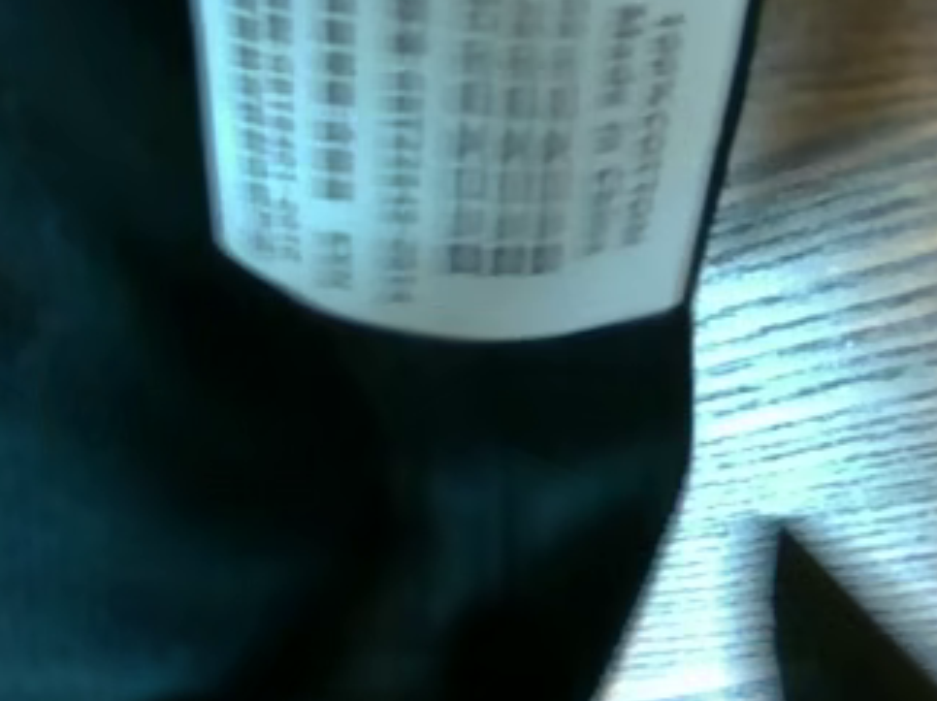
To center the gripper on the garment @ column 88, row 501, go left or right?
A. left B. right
A. left

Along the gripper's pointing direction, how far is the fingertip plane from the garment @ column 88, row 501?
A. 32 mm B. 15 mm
A. 32 mm

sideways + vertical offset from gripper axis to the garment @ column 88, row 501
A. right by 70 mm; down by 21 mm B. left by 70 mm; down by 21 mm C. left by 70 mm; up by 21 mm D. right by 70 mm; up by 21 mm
B. left by 70 mm; down by 21 mm

